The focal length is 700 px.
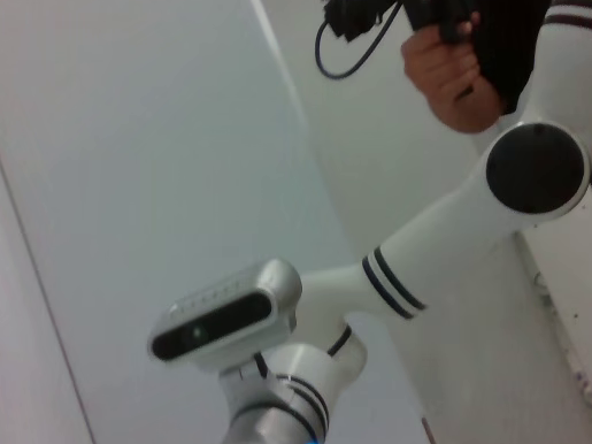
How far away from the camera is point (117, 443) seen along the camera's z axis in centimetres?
88.3

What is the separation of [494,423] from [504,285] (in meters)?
0.36

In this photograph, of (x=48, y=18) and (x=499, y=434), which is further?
(x=499, y=434)

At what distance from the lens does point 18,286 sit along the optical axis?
2.843 feet

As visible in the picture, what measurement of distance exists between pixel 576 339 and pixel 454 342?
1.115 ft

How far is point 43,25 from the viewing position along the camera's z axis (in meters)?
0.94

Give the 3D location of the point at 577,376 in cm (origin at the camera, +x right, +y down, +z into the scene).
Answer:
(74.2, 40.9, 190.0)

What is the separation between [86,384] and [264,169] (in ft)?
1.18

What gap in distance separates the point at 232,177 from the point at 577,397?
4.572 ft

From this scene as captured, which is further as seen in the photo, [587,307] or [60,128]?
[587,307]

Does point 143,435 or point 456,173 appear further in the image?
point 456,173

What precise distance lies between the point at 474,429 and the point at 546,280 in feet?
1.47

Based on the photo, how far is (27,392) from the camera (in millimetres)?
792

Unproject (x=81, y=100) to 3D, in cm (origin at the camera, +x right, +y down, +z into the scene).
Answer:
(-28.7, -16.2, 92.8)

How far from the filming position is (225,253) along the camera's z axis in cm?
87.9

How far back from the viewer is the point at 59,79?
93.5cm

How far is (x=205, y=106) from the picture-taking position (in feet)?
2.94

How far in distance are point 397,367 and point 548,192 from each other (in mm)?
418

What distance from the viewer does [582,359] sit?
1869mm

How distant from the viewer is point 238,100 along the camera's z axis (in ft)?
2.92

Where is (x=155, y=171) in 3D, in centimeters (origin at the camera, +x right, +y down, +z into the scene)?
(-18.2, -6.5, 90.3)
